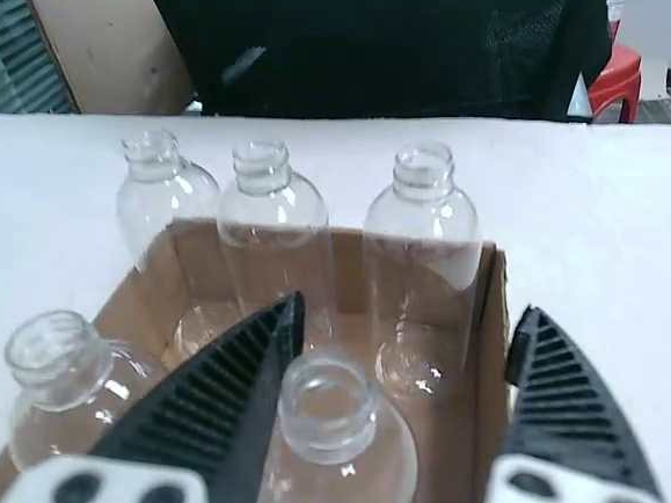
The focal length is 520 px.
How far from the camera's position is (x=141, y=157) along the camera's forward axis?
0.19 metres

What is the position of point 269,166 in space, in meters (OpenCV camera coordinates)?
(-0.023, -0.029, 0.181)

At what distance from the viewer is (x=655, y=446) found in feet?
0.70

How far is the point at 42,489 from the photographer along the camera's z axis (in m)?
0.07

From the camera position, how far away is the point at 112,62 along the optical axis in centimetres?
105.6

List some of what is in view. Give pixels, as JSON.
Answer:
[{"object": "cardboard box", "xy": [486, 308]}]

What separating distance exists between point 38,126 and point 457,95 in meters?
0.39

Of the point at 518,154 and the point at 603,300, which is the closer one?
the point at 603,300

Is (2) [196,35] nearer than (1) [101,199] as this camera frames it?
No

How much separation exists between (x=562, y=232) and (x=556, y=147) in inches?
3.91

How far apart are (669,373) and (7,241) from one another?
38.2 cm

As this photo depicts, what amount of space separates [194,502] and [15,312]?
0.886ft

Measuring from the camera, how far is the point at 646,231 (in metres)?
0.32

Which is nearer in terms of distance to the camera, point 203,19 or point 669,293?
point 669,293

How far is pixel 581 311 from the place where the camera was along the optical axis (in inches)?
10.66

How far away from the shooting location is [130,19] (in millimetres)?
1098

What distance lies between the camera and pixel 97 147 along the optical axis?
422 mm

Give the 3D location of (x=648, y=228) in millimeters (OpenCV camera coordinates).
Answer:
(189, -14, 316)
